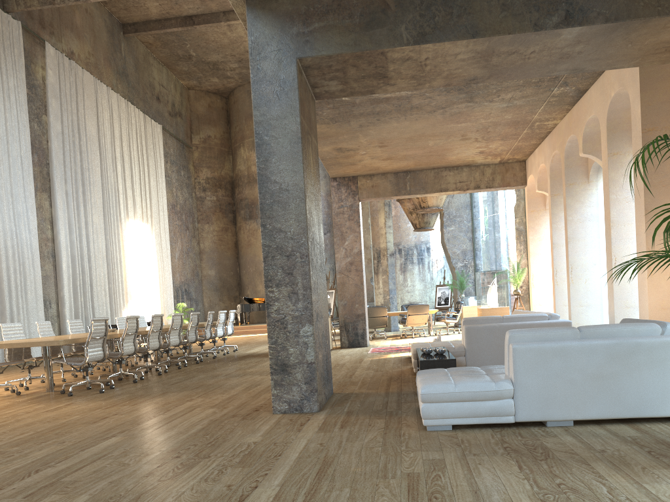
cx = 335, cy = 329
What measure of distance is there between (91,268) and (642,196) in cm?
1523

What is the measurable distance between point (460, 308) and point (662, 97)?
931 centimetres

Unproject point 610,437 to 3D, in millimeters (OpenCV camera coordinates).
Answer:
(1830, 724, 3815)

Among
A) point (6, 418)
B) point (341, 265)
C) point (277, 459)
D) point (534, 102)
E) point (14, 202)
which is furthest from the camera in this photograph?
point (14, 202)

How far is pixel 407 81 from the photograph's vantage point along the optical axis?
5958 mm

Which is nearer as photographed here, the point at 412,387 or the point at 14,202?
the point at 412,387

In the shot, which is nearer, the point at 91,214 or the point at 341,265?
the point at 341,265

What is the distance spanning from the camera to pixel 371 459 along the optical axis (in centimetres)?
363

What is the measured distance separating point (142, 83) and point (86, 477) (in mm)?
21957

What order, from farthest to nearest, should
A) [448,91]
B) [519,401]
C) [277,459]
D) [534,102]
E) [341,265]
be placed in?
[341,265] > [534,102] > [448,91] > [519,401] > [277,459]

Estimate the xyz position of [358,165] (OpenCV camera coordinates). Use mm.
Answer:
(493, -3381, 11870)

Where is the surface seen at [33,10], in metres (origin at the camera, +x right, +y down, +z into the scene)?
(-8.13, -8.59, 15.52)

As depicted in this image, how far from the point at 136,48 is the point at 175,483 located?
22.6m

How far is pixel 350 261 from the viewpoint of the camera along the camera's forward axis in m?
13.0

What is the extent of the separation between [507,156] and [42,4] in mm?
11876

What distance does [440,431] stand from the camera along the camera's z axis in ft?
14.1

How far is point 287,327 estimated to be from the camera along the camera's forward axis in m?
5.38

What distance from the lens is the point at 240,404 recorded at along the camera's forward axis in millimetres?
6073

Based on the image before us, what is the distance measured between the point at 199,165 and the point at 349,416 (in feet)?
81.2

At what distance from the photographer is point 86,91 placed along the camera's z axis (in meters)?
17.7

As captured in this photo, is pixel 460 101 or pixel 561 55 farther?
pixel 460 101

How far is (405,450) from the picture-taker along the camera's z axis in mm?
3803

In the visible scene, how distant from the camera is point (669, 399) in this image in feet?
13.5
